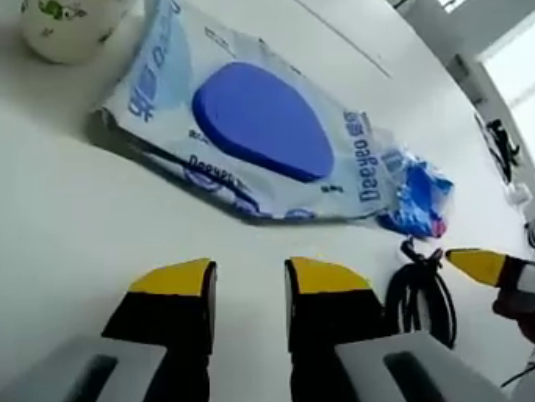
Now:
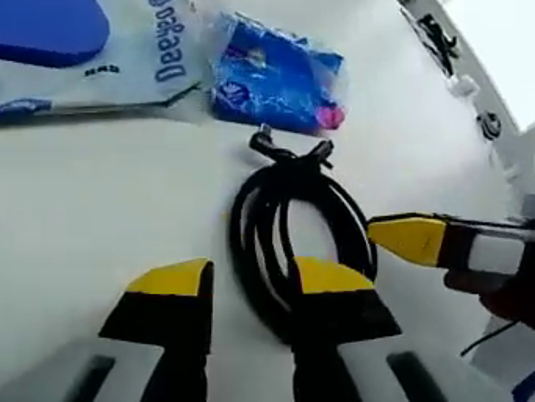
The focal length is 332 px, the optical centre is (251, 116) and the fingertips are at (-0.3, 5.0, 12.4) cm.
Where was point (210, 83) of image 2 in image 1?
[393, 207]
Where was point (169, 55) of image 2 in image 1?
[368, 182]
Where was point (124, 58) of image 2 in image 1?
[343, 180]
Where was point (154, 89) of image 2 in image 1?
[360, 207]
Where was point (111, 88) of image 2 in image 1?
[341, 205]
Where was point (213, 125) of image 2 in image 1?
[379, 231]
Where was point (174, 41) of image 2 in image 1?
[372, 171]
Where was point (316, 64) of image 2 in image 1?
[434, 187]
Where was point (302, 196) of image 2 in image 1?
[419, 285]
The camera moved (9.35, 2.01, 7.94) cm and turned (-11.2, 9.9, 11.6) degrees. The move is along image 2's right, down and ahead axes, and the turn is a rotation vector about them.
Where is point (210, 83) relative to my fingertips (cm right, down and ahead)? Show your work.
Match in image 1: (393, 207)
Lens distortion: too large to triangulate
Depth by eye ≈ 17.0 cm
Right of the camera = (x - centre x) · depth / focal length = (210 - 251) · 17.0 / 332 = -2.1 cm
Down from the camera = (y - centre y) · depth / focal length = (83 - 116) · 17.0 / 332 = -1.7 cm
From the fingertips = (right, down, depth) - fingertips = (-2.1, -1.7, 17.0) - (-0.3, 5.0, 12.4) = (-1.8, -6.7, 4.6) cm
Would closing now pinch that exact spot? no
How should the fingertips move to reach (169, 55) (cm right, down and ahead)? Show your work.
Match in image 1: (368, 182)
Lens distortion: too large to triangulate
Depth by eye ≈ 17.3 cm
Right of the camera ≈ -4.4 cm
Down from the camera ≈ -3.3 cm
From the fingertips = (right, down, depth) - fingertips = (-4.4, -3.3, 17.3) - (-0.3, 5.0, 12.4) = (-4.1, -8.3, 4.9) cm
Would closing now pinch that exact spot? no
